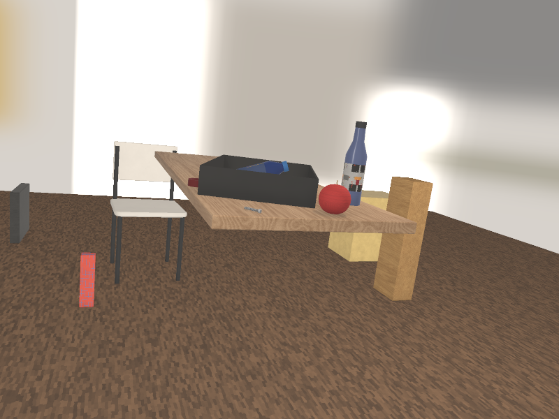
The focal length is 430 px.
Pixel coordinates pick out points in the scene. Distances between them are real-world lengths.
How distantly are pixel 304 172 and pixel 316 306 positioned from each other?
144.1cm

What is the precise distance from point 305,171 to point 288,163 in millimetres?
63

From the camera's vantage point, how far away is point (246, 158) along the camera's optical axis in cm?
147.0

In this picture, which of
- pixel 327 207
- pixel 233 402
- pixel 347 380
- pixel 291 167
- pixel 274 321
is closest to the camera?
pixel 327 207

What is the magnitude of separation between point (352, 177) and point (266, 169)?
240 millimetres

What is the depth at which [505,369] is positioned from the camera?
7.261 ft

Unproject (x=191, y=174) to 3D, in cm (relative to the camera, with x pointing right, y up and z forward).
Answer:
(-29.7, 11.8, 145.2)

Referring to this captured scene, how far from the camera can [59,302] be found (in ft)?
7.748

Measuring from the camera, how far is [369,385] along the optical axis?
1.927m

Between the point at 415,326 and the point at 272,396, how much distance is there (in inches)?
46.60

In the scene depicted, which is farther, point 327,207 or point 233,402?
point 233,402

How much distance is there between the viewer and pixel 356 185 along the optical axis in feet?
3.929

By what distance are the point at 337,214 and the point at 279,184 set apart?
16.5 cm

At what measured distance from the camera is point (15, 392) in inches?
63.18

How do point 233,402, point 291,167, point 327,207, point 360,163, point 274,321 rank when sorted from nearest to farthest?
point 327,207 < point 360,163 < point 291,167 < point 233,402 < point 274,321

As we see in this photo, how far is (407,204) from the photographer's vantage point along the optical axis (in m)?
2.836

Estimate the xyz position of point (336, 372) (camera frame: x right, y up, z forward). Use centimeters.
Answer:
(26.3, -75.2, 199.5)

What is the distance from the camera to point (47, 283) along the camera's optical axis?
8.473 ft

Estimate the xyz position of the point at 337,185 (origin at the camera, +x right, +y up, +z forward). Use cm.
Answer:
(13.8, 5.8, 103.4)

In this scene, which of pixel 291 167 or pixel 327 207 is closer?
pixel 327 207

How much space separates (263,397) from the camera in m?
1.750

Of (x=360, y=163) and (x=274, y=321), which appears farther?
(x=274, y=321)

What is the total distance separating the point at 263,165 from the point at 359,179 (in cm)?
26.9
